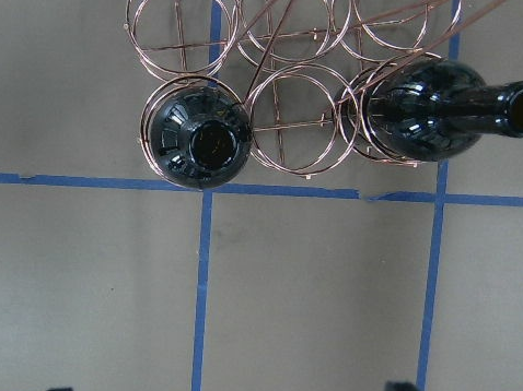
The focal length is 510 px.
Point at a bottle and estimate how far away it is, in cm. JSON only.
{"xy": [434, 106], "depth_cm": 32.8}
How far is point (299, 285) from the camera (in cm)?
51.9
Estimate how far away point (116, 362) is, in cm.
52.5
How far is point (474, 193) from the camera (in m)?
0.512
